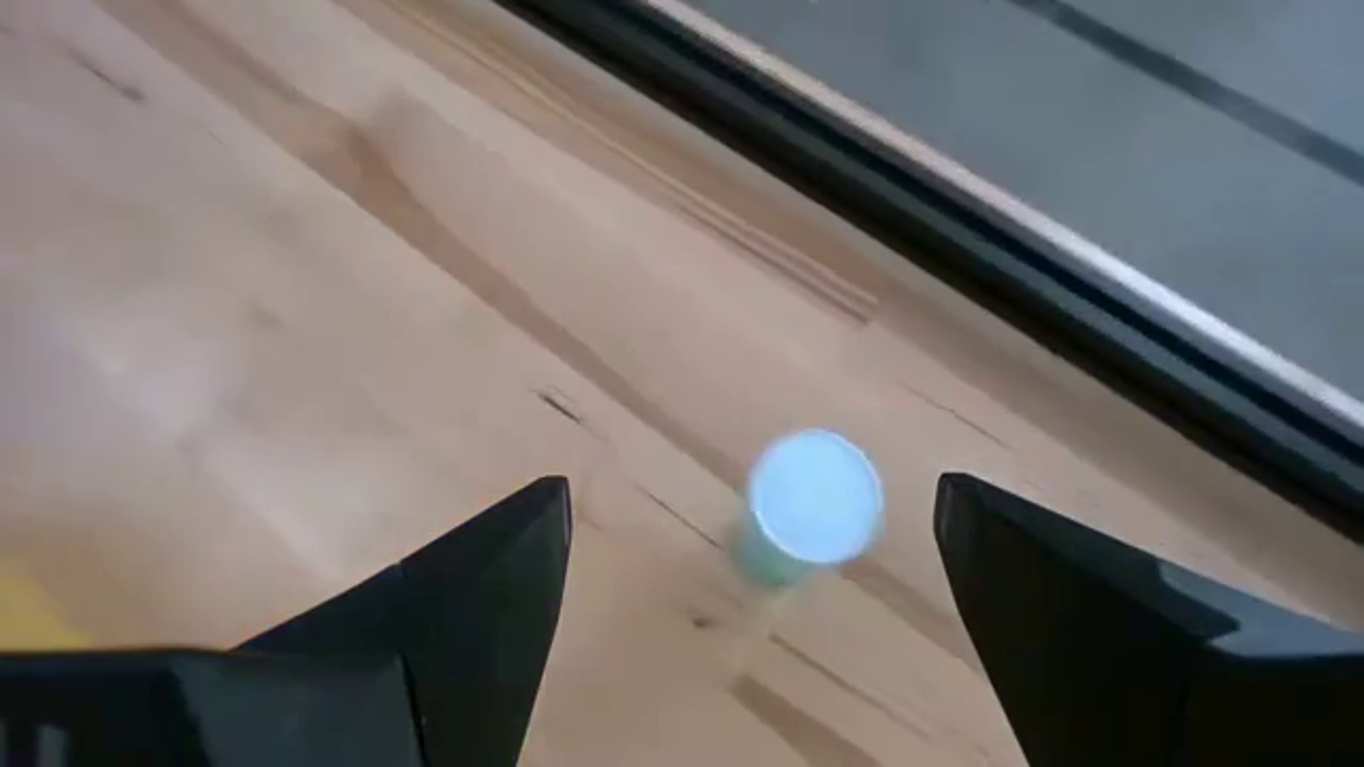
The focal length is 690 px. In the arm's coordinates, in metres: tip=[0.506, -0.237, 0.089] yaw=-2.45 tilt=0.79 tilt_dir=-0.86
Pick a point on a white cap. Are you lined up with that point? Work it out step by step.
White cap: pixel (817, 503)
Going straight down, the gripper lands at: (742, 574)
Error right in the image ≈ 0.012 m
Error up in the image ≈ 0.005 m
Image right, in the arm's axes = (cos(yaw), sin(yaw)) = (cos(-2.45), sin(-2.45)) = (-0.770, -0.638)
Image up, in the arm's axes = (-sin(yaw), cos(yaw)) = (0.638, -0.770)
Move = error right * image right + error up * image up = 0.012 * (-0.770, -0.638) + 0.005 * (0.638, -0.770) = (-0.006, -0.012) m
Goal = tip + move = (0.506, -0.237) + (-0.006, -0.012) = (0.500, -0.249) m
Length of the move = sqrt((-0.006)^2 + (-0.012)^2) = 0.013 m
Lined up (within 0.02 m)? 0.013 < 0.02, so yes
